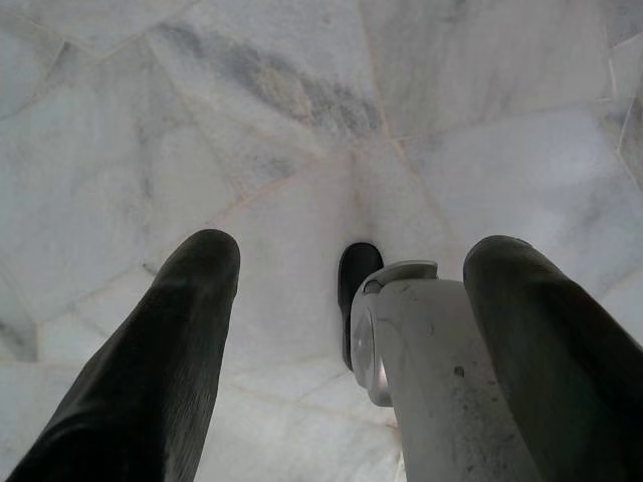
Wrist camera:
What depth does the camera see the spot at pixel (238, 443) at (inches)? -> 25.5 inches
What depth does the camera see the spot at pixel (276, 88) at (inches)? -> 25.3 inches
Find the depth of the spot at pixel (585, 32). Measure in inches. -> 25.3 inches
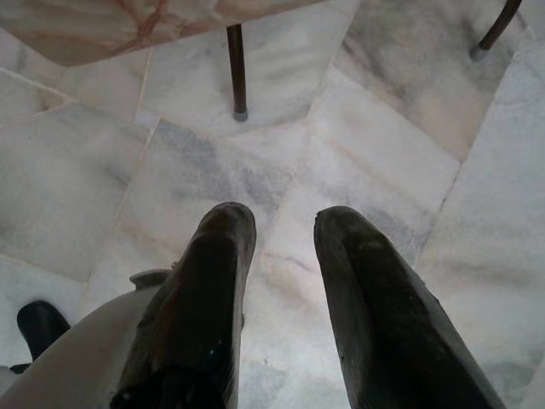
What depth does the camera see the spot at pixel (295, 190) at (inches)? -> 26.4 inches
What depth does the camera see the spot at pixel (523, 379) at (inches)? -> 28.3 inches
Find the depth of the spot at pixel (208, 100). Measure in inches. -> 25.8 inches
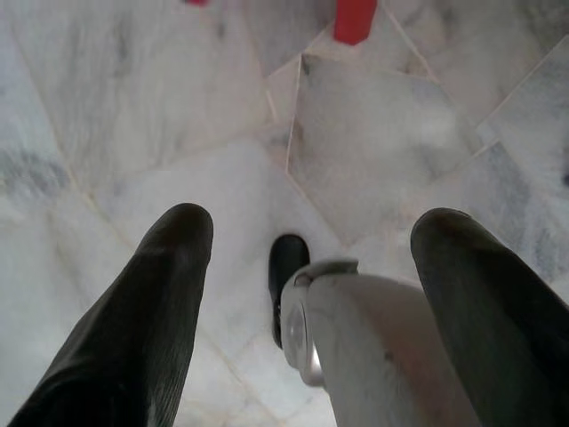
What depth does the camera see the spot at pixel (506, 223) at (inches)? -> 25.7 inches
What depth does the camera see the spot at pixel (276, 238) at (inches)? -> 25.0 inches
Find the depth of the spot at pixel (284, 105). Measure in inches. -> 24.8 inches
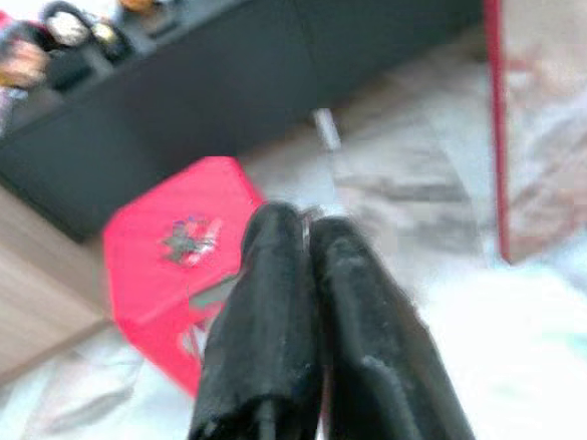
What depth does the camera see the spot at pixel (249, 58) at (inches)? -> 37.1 inches
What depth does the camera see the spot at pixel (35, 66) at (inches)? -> 38.8 inches
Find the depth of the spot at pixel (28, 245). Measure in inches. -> 36.4 inches
